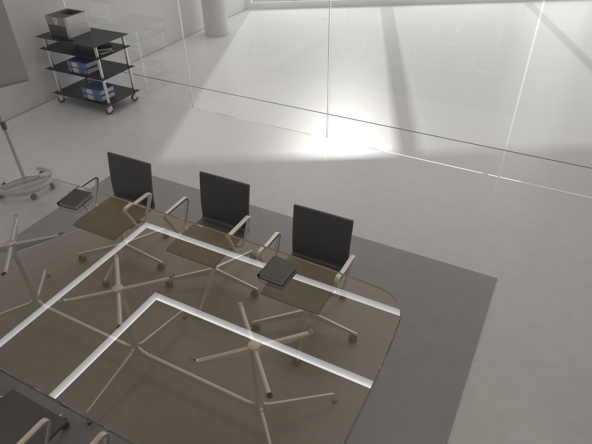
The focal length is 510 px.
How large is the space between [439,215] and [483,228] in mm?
387

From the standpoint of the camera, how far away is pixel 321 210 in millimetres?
4708

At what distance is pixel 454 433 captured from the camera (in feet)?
9.63

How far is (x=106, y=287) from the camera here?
114 inches

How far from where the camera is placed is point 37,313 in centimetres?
275

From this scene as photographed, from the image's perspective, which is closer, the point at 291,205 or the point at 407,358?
the point at 407,358

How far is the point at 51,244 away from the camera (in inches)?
127

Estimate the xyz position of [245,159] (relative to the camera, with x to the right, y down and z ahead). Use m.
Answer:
(-0.53, -0.67, 5.48)

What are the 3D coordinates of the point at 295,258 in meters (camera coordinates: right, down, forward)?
(0.00, 0.22, 3.07)

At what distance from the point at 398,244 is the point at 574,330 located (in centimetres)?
143

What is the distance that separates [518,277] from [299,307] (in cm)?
208

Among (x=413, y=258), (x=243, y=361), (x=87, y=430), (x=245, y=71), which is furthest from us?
(x=245, y=71)

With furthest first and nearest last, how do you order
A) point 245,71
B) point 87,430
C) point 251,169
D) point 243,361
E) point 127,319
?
point 245,71, point 251,169, point 87,430, point 127,319, point 243,361

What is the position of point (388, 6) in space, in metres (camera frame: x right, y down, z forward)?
(0.85, -1.98, 4.71)

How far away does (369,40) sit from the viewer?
16.3 feet

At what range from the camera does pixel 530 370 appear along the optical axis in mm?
3267

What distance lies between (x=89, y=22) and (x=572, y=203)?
600cm

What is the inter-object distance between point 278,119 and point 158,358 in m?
4.00

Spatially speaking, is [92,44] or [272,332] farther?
[92,44]

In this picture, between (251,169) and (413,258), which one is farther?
(251,169)

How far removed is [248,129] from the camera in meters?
6.03

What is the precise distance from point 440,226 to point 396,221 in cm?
38

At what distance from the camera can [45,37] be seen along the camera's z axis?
619 cm
